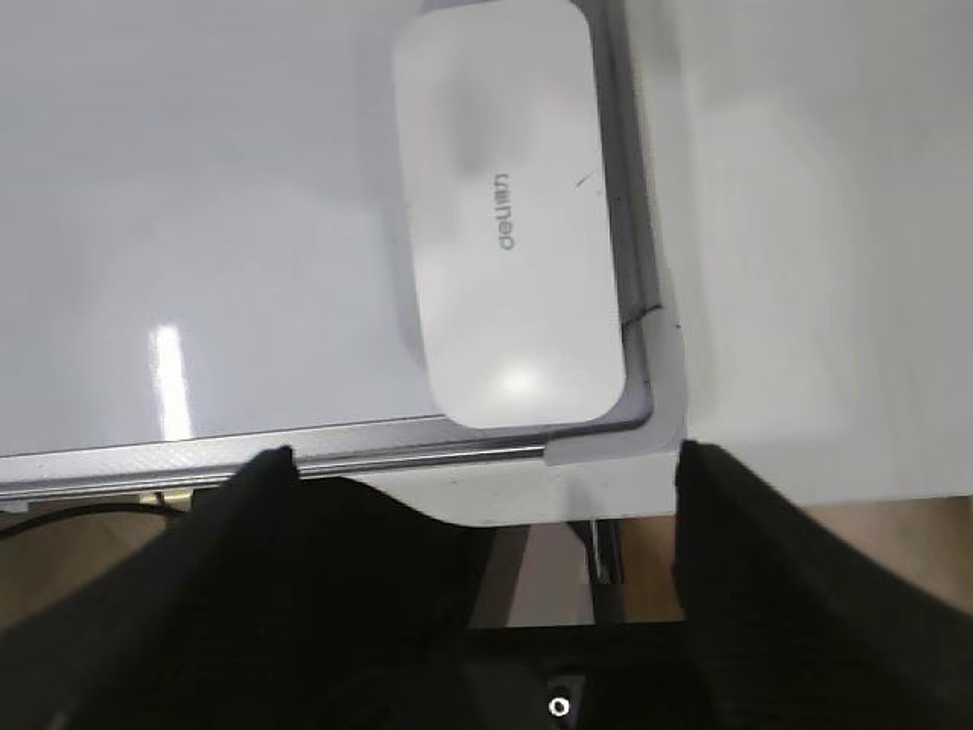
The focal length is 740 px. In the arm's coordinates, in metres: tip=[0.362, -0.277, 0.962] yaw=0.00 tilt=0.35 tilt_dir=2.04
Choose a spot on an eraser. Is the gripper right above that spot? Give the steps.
Eraser: at (510, 213)
Spot straight below the gripper: (535, 378)
Gap right in the picture ≈ -0.008 m
Gap up in the picture ≈ 0.050 m
Picture right, in the arm's axes = (cos(yaw), sin(yaw)) = (cos(0.00), sin(0.00)) = (1.000, 0.000)
Picture up, in the arm's axes = (-sin(yaw), cos(yaw)) = (0.000, 1.000)
Move = gap right × picture right + gap up × picture up = -0.008 × (1.000, 0.000) + 0.050 × (0.000, 1.000) = (-0.008, 0.050) m
New position = tip + move = (0.362, -0.277) + (-0.008, 0.050) = (0.354, -0.227) m
Length of the move = √((-0.008)² + 0.050²) = 0.051 m
Lined up (within 0.02 m)? 0.051 ≥ 0.02, so no
